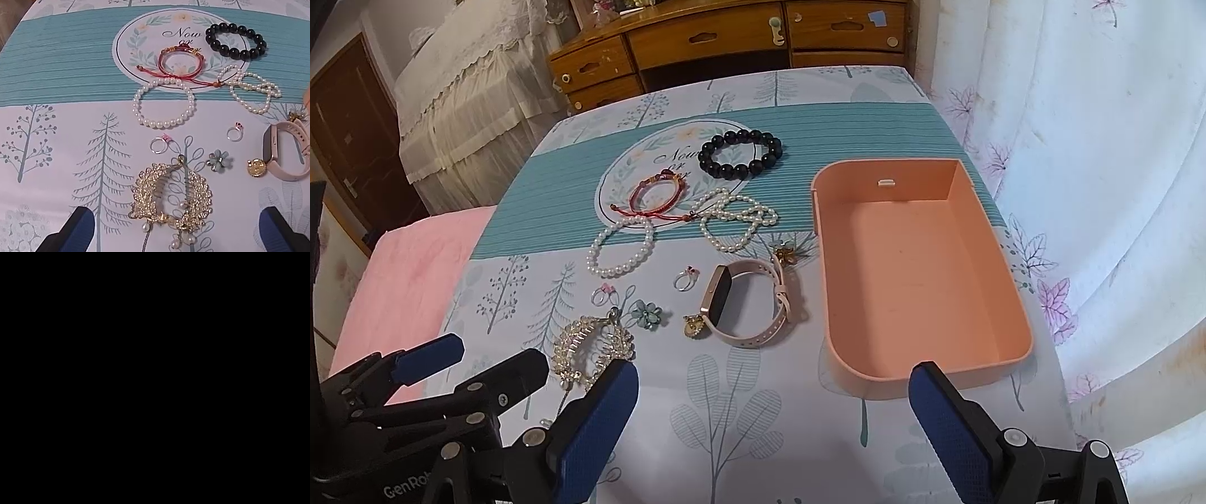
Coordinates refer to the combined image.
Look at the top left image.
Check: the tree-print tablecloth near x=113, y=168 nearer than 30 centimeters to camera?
yes
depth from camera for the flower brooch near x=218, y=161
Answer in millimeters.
I'd estimate 209 millimeters.
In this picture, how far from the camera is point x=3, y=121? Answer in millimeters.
I'd estimate 253 millimeters.
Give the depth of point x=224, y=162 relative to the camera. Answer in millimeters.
209 millimeters or so.
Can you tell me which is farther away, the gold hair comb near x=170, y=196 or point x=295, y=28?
Point x=295, y=28 is the more distant one.
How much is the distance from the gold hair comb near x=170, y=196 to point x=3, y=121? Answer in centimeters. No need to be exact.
They're about 21 centimeters apart.
